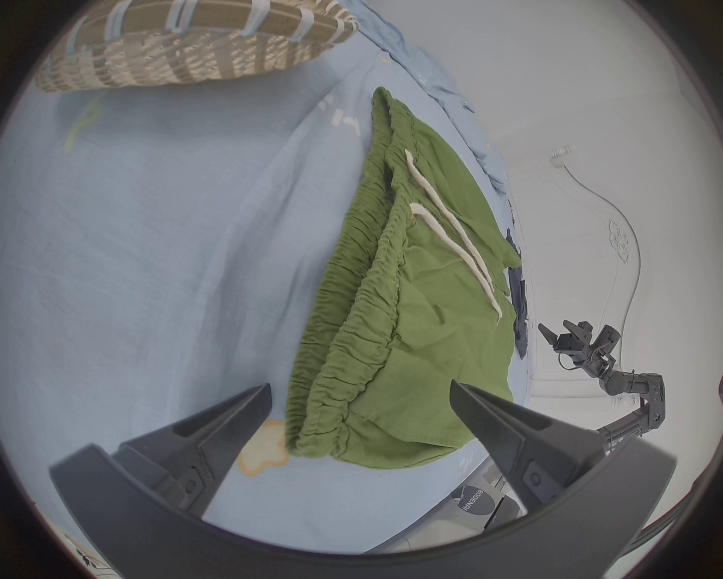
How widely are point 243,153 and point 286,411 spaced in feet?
0.468

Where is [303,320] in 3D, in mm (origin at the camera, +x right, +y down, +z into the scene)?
(-32, 16, 104)

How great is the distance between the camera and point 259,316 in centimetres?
8.8

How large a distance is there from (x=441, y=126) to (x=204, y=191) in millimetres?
523

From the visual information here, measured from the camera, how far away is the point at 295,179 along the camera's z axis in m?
0.109

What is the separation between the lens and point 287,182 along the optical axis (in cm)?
10.6

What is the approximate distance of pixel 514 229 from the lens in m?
0.839

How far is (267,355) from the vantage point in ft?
0.287

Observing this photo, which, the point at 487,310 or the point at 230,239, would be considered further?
the point at 487,310

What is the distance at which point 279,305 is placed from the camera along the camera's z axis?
0.096 metres

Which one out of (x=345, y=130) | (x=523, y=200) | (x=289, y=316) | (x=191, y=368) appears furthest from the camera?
(x=523, y=200)

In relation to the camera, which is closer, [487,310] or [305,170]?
[305,170]

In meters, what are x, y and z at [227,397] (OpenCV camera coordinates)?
(-0.061, 0.049, 0.071)

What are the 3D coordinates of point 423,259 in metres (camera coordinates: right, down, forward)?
(0.051, -0.025, 0.154)

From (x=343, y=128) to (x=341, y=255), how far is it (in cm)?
12.4

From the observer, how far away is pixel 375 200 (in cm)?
13.8

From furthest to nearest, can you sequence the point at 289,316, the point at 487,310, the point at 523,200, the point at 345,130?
the point at 523,200 > the point at 487,310 > the point at 345,130 > the point at 289,316

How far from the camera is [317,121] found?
12.4 centimetres

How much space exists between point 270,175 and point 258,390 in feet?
0.374

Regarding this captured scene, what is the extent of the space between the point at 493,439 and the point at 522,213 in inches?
52.55

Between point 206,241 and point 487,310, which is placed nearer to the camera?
point 206,241

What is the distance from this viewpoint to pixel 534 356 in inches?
27.15

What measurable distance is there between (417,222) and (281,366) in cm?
13.3
